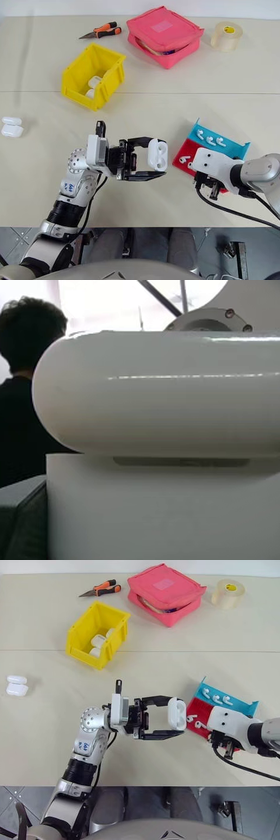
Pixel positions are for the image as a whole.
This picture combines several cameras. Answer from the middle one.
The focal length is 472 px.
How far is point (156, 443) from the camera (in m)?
0.081
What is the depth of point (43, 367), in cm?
8.5
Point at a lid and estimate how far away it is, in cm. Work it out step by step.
Pixel: (184, 393)
Opposite edges: (184, 331), (184, 457)
Size in the image = 457 - 331 = 126 px
Actual size ~ 2.2 cm
Depth = focal length * actual size / size in the image = 472 * 2.2 / 126 = 8.2 cm
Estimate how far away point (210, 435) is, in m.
0.079
